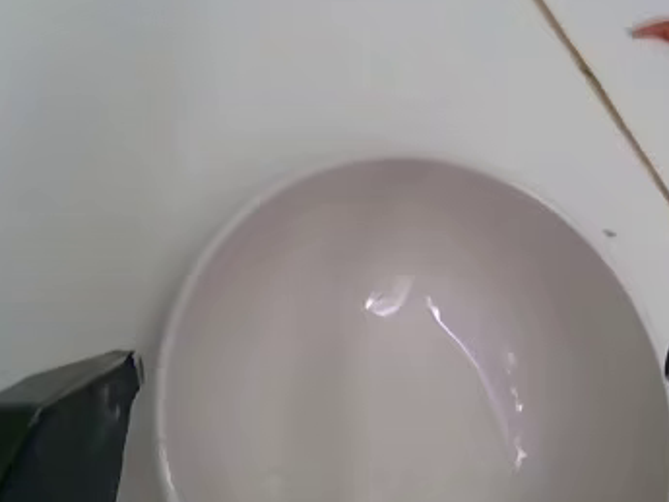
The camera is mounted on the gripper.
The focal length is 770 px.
Tell me the distance from the viewpoint to the spot at 63,378.
That's 3.5 in.
nearer the camera? the bowl at 414,423 or the spot at 605,154
The nearer one is the bowl at 414,423.
Find the distance between the spot at 63,378 and the bowl at 414,423.
Looks like 5.6 in.
Looking at this photo, is the spot at 604,212 or the spot at 268,452 farther from where the picture was taken?
The spot at 604,212 is farther.
